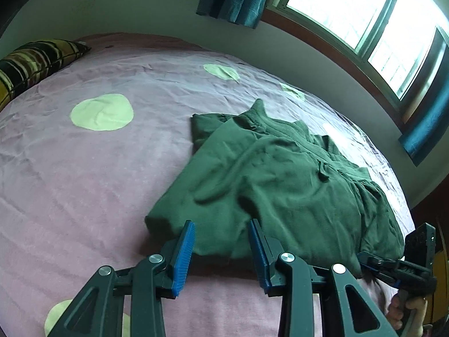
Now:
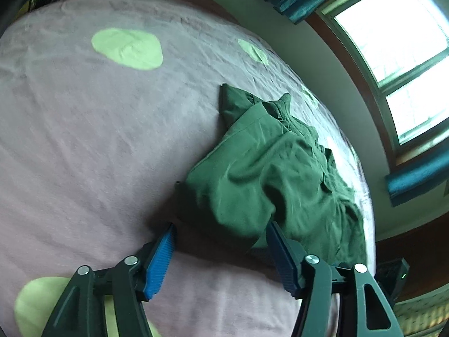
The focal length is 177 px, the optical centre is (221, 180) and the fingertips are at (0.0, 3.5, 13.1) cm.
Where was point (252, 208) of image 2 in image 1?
[221, 223]
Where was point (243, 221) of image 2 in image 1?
[210, 238]
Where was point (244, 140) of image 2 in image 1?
[203, 164]
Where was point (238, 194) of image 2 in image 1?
[204, 214]
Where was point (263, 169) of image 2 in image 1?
[233, 183]
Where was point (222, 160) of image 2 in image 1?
[178, 189]
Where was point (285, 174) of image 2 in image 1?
[253, 181]
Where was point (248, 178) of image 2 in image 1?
[217, 196]
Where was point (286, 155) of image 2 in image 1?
[261, 161]
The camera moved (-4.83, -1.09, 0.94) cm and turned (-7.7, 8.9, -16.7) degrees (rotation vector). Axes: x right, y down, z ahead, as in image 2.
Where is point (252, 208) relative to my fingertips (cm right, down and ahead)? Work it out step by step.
In image 1: (221, 223)
Lens distortion: small
Corrected for the turn = (221, 223) rotated by (7.7, -8.9, 16.7) degrees = (185, 193)
Shift in x = 185 − 252 = -67 px
Pixels from centre = 185 − 221 = -36 px
Depth = (focal length × move right − pixels from centre × move ahead) ÷ shift = (177 × (-4.83) − (-36) × 0.94) ÷ (-67) = (-854.91 − (-33.84)) ÷ (-67) = -821.07 ÷ (-67) = 12.3 cm
Right of the camera = (x − centre x) × depth ÷ focal length = (252 − 221) × 12.3 ÷ 177 = 2.2 cm
Down from the camera = (y − centre y) × depth ÷ focal length = (208 − 180) × 12.3 ÷ 177 = 1.9 cm
From the fingertips = (right, down, depth) − fingertips = (2.2, 1.9, 12.3) − (0.0, 3.5, 13.1) = (2.2, -1.6, -0.8) cm
Would the fingertips close on that exact spot? maybe
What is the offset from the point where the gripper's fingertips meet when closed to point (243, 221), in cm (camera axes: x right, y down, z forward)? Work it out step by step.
In image 1: (210, 238)
Lens distortion: small
Corrected for the turn = (210, 238) rotated by (7.7, -8.9, 16.7) degrees = (170, 205)
Shift in x = 170 − 243 = -73 px
Pixels from centre = 170 − 221 = -51 px
Depth = (focal length × move right − pixels from centre × move ahead) ÷ shift = (177 × (-4.83) − (-51) × 0.94) ÷ (-73) = (-854.91 − (-47.94)) ÷ (-73) = -806.97 ÷ (-73) = 11.1 cm
Right of the camera = (x − centre x) × depth ÷ focal length = (243 − 221) × 11.1 ÷ 177 = 1.4 cm
Down from the camera = (y − centre y) × depth ÷ focal length = (221 − 180) × 11.1 ÷ 177 = 2.6 cm
From the fingertips = (right, down, depth) − fingertips = (1.4, 2.6, 11.1) − (0.0, 3.5, 13.1) = (1.4, -0.9, -2.0) cm
Would the fingertips close on that exact spot? maybe
